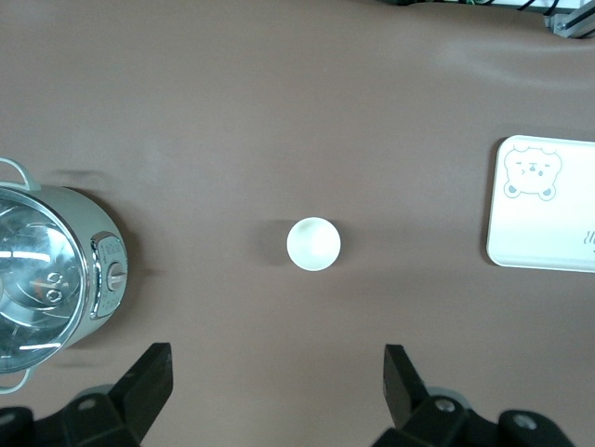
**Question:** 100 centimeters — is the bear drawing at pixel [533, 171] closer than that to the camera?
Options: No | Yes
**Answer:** Yes

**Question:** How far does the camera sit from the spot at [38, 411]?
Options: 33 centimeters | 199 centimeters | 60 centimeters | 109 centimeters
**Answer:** 60 centimeters

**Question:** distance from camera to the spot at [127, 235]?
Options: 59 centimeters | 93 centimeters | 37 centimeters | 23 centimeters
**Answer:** 59 centimeters

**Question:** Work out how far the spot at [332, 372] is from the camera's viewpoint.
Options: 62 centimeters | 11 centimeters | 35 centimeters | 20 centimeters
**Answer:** 62 centimeters

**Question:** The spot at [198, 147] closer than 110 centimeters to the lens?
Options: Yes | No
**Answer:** Yes

